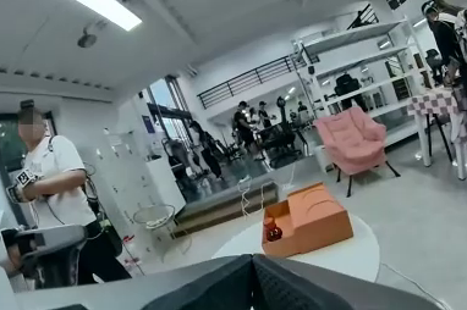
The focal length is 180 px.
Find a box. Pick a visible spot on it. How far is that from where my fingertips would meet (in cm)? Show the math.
Where the fingertips would meet: at (239, 250), depth ~ 10.7 cm
Box: at (312, 217), depth ~ 45.7 cm
Forward = object depth - fingertip depth = 45.7 - 10.7 = 35.0 cm
Right of the fingertips ~ 16.8 cm
Down from the fingertips ~ 8.9 cm
Total distance = sqrt(forward**2 + right**2 + down**2) = sqrt(35.0**2 + 16.8**2 + 8.9**2) = 39.8 cm
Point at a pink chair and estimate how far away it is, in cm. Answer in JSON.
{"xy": [355, 138], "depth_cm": 207.5}
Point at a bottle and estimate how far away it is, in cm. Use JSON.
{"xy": [273, 232], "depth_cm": 47.4}
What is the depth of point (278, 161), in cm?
350.1
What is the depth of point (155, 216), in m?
2.640
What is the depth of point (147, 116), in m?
4.164
